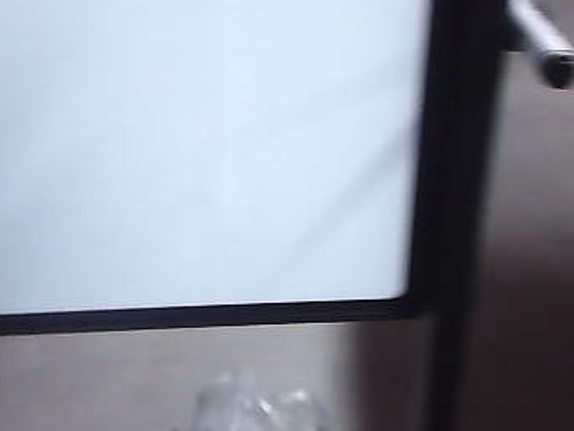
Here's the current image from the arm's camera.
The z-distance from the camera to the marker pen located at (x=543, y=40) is 36.7 cm.
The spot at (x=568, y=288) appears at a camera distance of 155.8 cm.
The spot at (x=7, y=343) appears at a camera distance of 146.7 cm.
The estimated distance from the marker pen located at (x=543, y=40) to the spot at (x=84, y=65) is 22.7 cm.
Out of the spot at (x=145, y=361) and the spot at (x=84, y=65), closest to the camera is the spot at (x=84, y=65).
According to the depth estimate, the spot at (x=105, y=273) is 44.6 cm from the camera.
